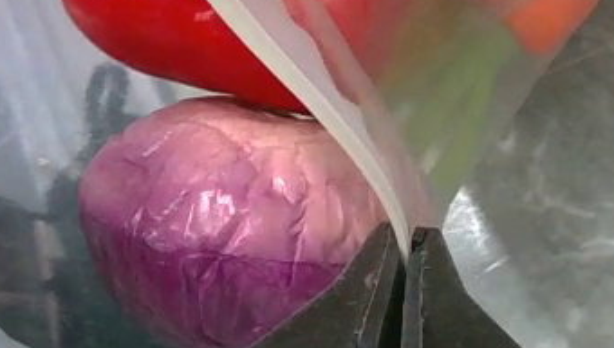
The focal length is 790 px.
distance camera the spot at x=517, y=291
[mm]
263 mm.
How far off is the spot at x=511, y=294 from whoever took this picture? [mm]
264 mm.
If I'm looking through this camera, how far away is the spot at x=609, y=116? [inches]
9.8 in.
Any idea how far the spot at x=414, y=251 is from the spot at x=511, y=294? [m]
0.152 m.
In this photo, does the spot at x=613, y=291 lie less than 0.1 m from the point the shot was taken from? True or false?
False.
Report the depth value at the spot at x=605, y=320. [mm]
243 mm.
